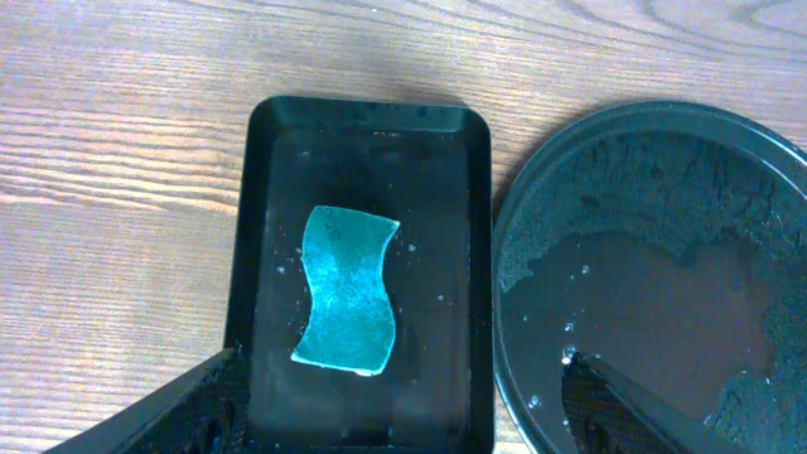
the small rectangular tray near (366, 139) L/R of the gripper = left
the small rectangular tray distance along gripper axis = 0.280 m
TCP lateral offset to the sponge = left: 0.042 m
